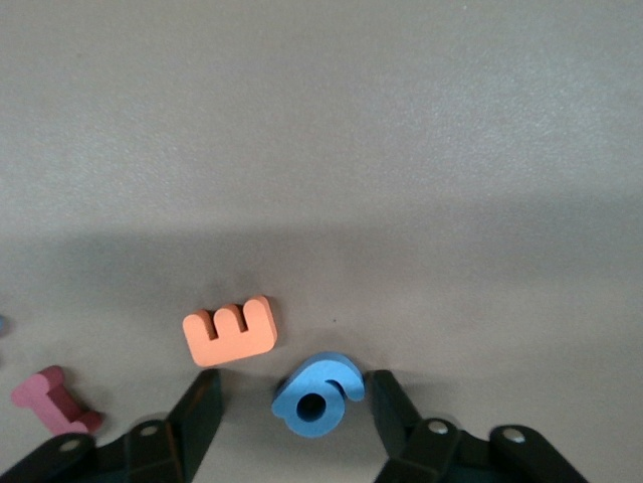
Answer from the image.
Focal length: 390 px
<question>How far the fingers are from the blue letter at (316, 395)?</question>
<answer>Around 0.6 in to the blue letter at (316, 395).</answer>
